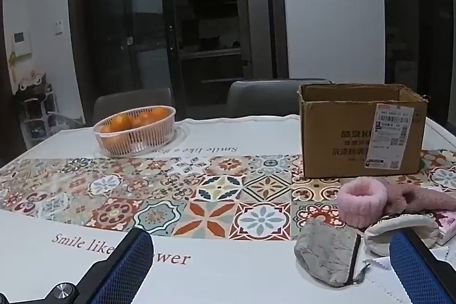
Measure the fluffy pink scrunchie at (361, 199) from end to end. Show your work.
True span ≈ 7.0 cm
Edges: (337, 193), (383, 210)
Span in pixels = √((383 - 337)² + (210 - 193)²) = 49 px
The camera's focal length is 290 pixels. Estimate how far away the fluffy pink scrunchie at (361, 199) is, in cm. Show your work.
Depth = focal length × true span / span in pixels = 290 × 7.0 / 49 = 41.4 cm
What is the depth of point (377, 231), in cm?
33.1
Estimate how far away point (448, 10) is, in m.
2.331
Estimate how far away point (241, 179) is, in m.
0.555
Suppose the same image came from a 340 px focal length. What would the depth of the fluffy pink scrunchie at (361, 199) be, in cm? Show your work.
Depth = focal length × true span / span in pixels = 340 × 7.0 / 49 = 48.6 cm
